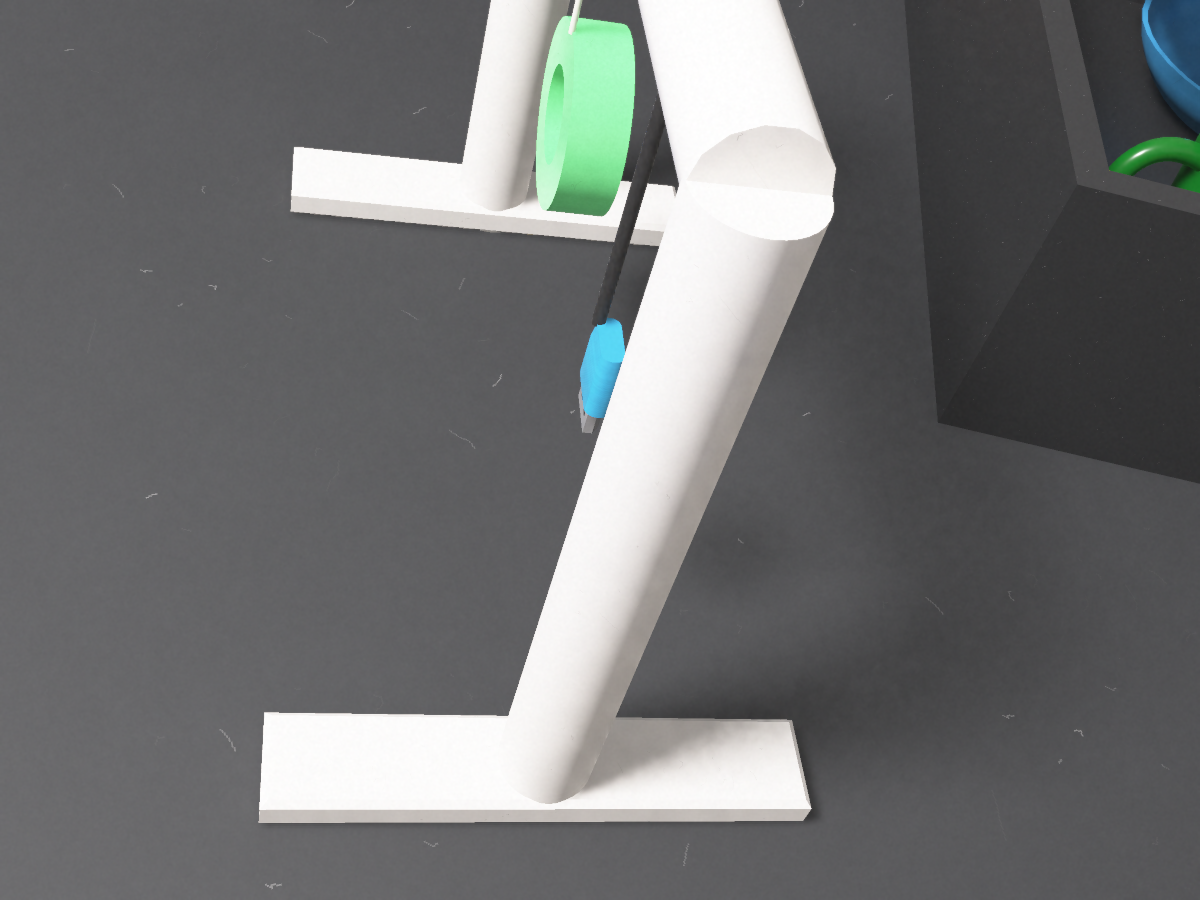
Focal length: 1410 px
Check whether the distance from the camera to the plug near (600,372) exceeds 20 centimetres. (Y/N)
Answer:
Y
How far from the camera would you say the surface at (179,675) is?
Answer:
41.4 centimetres
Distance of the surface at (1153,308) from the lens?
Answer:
50.3 centimetres
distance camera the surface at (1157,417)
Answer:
54.1 centimetres
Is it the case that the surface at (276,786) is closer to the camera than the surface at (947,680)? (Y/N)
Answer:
Y
